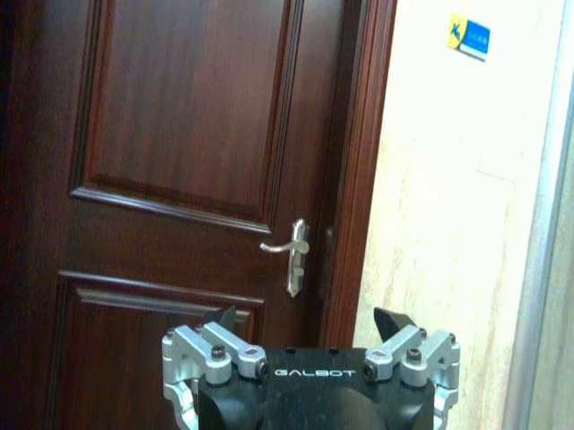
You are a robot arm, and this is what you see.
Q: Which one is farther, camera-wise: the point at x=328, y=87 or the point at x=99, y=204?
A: point at x=328, y=87
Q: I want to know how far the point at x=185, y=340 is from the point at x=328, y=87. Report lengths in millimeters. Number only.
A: 688
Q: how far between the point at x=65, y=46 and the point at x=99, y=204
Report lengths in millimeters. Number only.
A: 264
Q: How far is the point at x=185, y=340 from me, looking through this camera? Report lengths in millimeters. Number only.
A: 160
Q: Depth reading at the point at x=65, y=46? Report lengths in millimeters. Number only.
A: 627
